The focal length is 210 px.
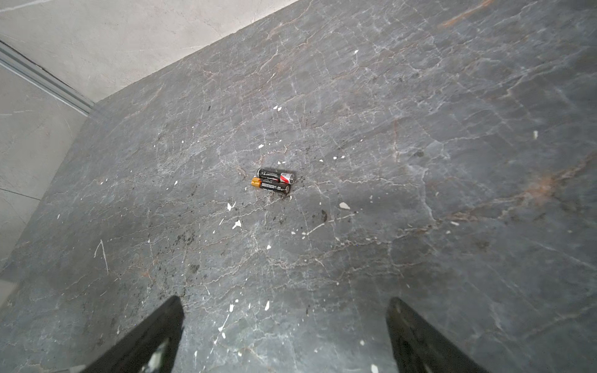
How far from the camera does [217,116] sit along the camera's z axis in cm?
31.4

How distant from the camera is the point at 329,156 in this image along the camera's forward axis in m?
0.205

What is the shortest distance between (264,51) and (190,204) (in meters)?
0.246

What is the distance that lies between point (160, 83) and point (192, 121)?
0.199 m

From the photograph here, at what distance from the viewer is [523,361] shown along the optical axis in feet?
0.356

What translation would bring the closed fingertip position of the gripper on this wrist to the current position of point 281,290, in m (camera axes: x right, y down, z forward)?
(-0.003, 0.030, 0.081)

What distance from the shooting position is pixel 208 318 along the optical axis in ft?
0.634

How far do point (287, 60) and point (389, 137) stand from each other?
188 mm

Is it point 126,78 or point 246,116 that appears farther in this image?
point 126,78

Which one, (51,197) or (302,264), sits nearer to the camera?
(302,264)

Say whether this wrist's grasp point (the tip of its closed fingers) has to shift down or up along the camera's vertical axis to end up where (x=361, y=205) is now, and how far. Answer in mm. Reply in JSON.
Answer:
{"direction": "up", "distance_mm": 36}

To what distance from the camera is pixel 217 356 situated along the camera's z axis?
17.7 cm

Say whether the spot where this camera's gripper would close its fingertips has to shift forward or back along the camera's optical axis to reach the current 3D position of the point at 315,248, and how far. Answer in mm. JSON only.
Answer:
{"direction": "forward", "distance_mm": 82}

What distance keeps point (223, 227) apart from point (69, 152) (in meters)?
0.597

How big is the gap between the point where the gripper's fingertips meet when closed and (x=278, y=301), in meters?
0.087

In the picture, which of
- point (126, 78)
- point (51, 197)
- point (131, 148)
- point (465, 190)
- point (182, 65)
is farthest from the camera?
point (126, 78)

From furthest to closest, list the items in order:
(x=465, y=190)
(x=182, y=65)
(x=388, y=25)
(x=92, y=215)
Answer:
(x=182, y=65) → (x=92, y=215) → (x=388, y=25) → (x=465, y=190)

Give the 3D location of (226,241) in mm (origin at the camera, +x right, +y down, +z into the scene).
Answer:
(-62, 53, 218)

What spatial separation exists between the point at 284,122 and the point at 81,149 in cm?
56.7

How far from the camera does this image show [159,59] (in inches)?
19.52

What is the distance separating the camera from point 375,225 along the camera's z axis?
0.164 meters

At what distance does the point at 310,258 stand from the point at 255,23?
1.305ft

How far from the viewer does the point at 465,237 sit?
13.8 centimetres

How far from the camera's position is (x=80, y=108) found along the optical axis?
633mm

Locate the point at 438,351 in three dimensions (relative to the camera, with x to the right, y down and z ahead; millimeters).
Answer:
(46, 46, 62)

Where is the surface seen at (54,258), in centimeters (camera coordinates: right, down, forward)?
(-40.2, 11.6, 36.2)
